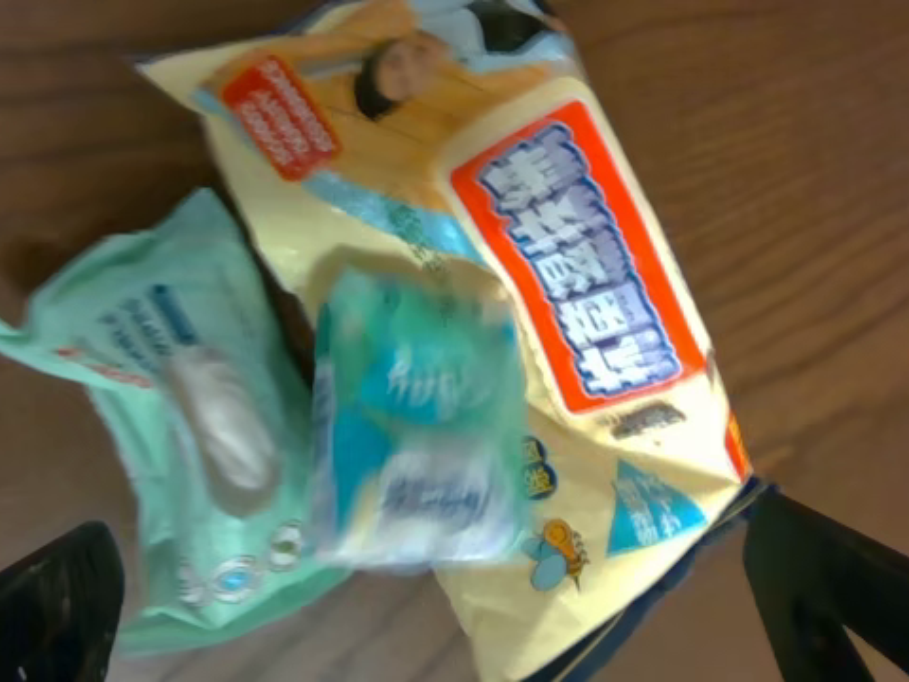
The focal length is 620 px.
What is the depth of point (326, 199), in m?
0.161
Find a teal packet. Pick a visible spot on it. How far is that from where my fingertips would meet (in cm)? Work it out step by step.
Where the fingertips would meet: at (415, 564), depth ≈ 9.5 cm
Teal packet: at (150, 324), depth ≈ 15.5 cm
Ahead = object depth - fingertip depth = 15.5 - 9.5 = 6.0 cm
Right of the fingertips ≈ -6.7 cm
Down from the fingertips ≈ -3.8 cm
Distance = sqrt(ahead^2 + right^2 + down^2) = sqrt(6.0^2 + (-6.7)^2 + (-3.8)^2) = 9.8 cm
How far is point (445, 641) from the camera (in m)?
0.211
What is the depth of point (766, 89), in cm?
25.4
